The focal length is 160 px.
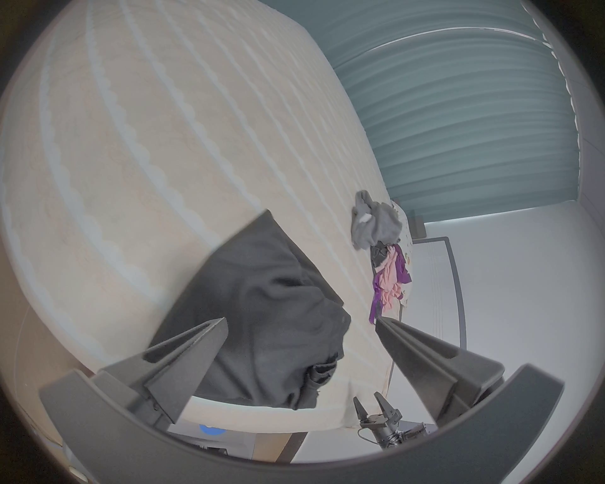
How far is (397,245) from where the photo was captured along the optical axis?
24.80 inches

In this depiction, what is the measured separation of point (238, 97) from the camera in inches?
7.70

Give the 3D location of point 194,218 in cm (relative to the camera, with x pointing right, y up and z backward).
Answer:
(-10.8, 2.4, -14.7)

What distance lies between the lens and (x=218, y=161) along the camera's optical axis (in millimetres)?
172

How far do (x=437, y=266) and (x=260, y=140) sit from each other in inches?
57.40

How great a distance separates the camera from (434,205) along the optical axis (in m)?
1.356

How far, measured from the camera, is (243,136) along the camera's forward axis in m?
0.201

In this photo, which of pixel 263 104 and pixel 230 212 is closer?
pixel 230 212

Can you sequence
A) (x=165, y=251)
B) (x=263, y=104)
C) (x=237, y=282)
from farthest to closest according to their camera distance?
(x=263, y=104), (x=237, y=282), (x=165, y=251)

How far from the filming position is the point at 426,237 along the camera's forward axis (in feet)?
4.452

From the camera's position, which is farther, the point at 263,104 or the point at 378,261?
the point at 378,261

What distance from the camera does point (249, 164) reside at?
0.679 feet

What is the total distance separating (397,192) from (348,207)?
4.526 feet

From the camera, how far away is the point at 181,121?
0.134 m

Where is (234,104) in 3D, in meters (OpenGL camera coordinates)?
(-0.101, 0.208, -0.190)

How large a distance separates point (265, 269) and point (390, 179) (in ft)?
5.454

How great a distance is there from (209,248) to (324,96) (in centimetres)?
64.8

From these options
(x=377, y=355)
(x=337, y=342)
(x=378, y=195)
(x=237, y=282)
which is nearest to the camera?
(x=237, y=282)

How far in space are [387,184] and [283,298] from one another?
1679 mm

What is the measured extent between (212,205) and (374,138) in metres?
1.573

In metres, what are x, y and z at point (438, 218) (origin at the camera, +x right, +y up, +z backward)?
(1.448, 0.255, -1.408)

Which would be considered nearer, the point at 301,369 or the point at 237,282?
the point at 237,282

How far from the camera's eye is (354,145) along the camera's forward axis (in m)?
0.641
